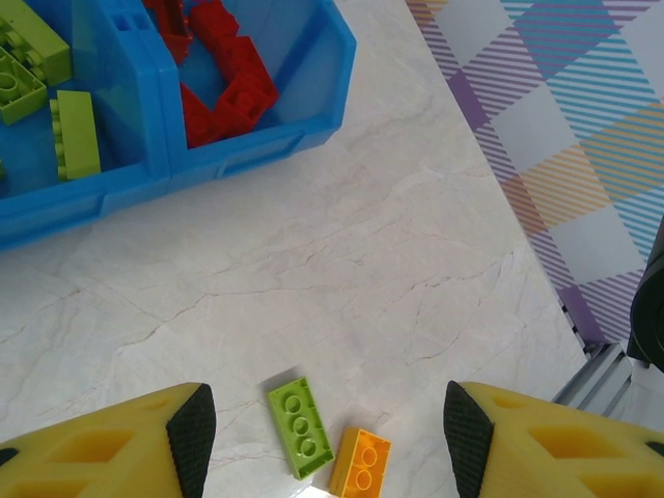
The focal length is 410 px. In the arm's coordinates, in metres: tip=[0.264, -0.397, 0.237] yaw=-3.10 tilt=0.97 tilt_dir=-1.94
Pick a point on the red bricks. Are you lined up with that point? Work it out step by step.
Red bricks: at (243, 102)
Where the gripper would land if lowered straight down: (164, 416)
Gap right in the picture ≈ 0.020 m
Gap up in the picture ≈ 0.229 m
Picture right, in the arm's axes = (cos(yaw), sin(yaw)) = (cos(-3.10), sin(-3.10)) = (-0.999, -0.042)
Picture up, in the arm's axes = (-sin(yaw), cos(yaw)) = (0.042, -0.999)
Move = gap right × picture right + gap up × picture up = 0.020 × (-0.999, -0.042) + 0.229 × (0.042, -0.999) = (-0.010, -0.230) m
Goal = tip + move = (0.264, -0.397) + (-0.010, -0.230) = (0.254, -0.627) m
Distance to move = √((-0.010)² + (-0.230)²) = 0.230 m
Lined up (within 0.02 m)? 0.230 ≥ 0.02, so no
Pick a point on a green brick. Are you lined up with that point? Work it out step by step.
Green brick: at (301, 427)
Where the gripper would land if lowered straight down: (164, 416)
Gap right in the picture ≈ 0.096 m
Gap up in the picture ≈ -0.008 m
Picture right, in the arm's axes = (cos(yaw), sin(yaw)) = (cos(-3.10), sin(-3.10)) = (-0.999, -0.042)
Picture up, in the arm's axes = (-sin(yaw), cos(yaw)) = (0.042, -0.999)
Move = gap right × picture right + gap up × picture up = 0.096 × (-0.999, -0.042) + (-0.008) × (0.042, -0.999) = (-0.096, 0.004) m
Goal = tip + move = (0.264, -0.397) + (-0.096, 0.004) = (0.168, -0.393) m
Distance to move = √((-0.096)² + 0.004²) = 0.096 m
Lined up (within 0.02 m)? 0.096 ≥ 0.02, so no
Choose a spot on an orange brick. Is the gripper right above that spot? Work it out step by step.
Orange brick: at (361, 462)
Where the gripper would land if lowered straight down: (164, 416)
Gap right in the picture ≈ 0.139 m
Gap up in the picture ≈ -0.032 m
Picture right, in the arm's axes = (cos(yaw), sin(yaw)) = (cos(-3.10), sin(-3.10)) = (-0.999, -0.042)
Picture up, in the arm's axes = (-sin(yaw), cos(yaw)) = (0.042, -0.999)
Move = gap right × picture right + gap up × picture up = 0.139 × (-0.999, -0.042) + (-0.032) × (0.042, -0.999) = (-0.140, 0.026) m
Goal = tip + move = (0.264, -0.397) + (-0.140, 0.026) = (0.124, -0.371) m
Distance to move = √((-0.140)² + 0.026²) = 0.142 m
Lined up (within 0.02 m)? 0.142 ≥ 0.02, so no
